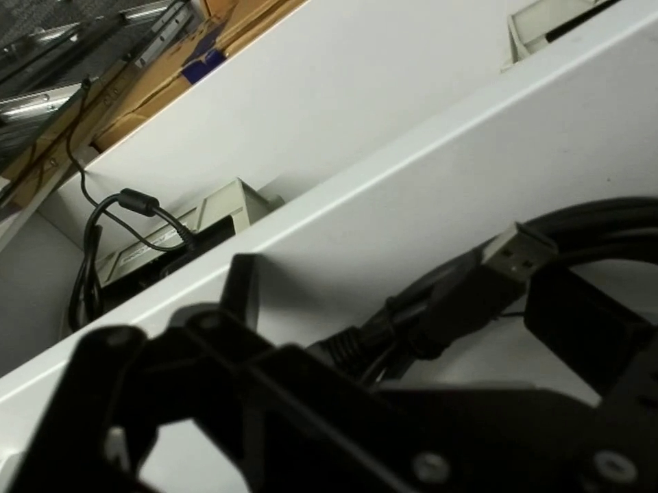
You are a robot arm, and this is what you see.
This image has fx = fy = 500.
Estimate the distance from the camera to the spot at pixel (606, 384). Roughly 9.1 cm.
How far into the scene is the spot at pixel (506, 303), counting from the camera? Roughly 13.6 cm.
Determine whether the spot at pixel (476, 435) is located at a distance greater than 20 cm from the camera. No.
